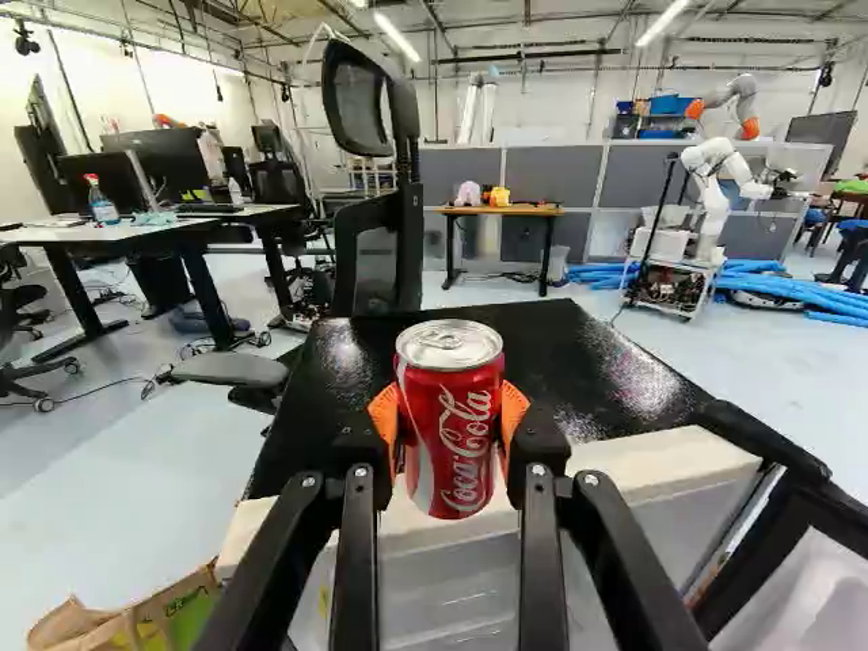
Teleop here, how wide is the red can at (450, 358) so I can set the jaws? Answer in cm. The red can at (450, 358) is approximately 4.7 centimetres in width.
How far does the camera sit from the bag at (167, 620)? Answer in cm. The bag at (167, 620) is at a depth of 64.1 centimetres.
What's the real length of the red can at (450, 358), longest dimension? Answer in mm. The physical length of the red can at (450, 358) comes to roughly 114 millimetres.
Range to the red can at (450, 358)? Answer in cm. The red can at (450, 358) is at a depth of 15.7 centimetres.
